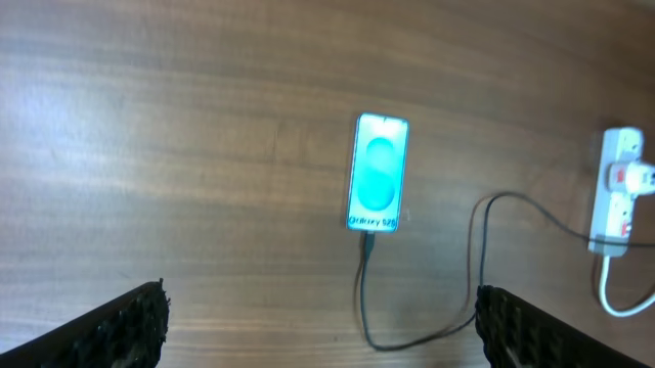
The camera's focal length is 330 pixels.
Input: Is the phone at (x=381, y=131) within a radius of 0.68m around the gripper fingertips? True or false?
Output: True
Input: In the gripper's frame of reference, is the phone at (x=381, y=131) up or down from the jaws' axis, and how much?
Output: 0.052m down
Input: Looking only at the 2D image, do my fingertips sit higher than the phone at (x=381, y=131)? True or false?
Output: False
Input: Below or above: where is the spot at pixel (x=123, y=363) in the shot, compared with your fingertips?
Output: Below
